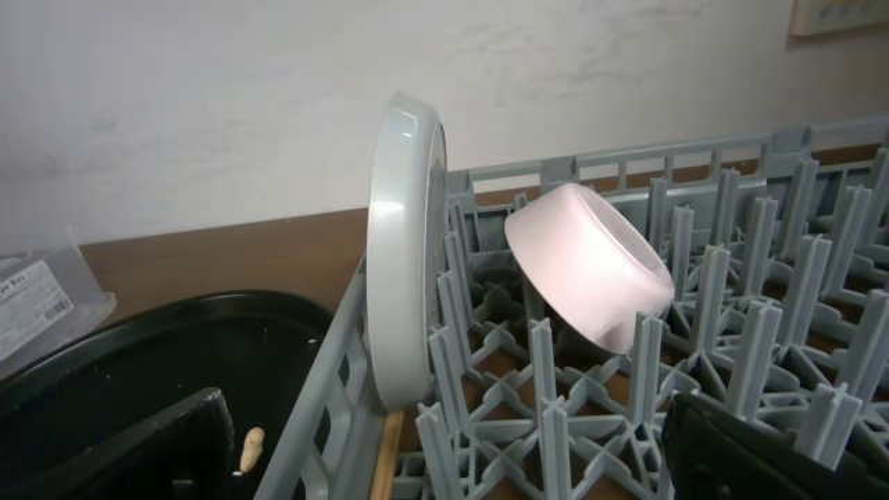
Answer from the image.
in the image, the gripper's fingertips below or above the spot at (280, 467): Above.
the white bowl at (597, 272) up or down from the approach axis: Down.
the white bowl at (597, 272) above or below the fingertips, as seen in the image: Above.
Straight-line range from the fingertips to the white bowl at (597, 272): 18.4 cm.
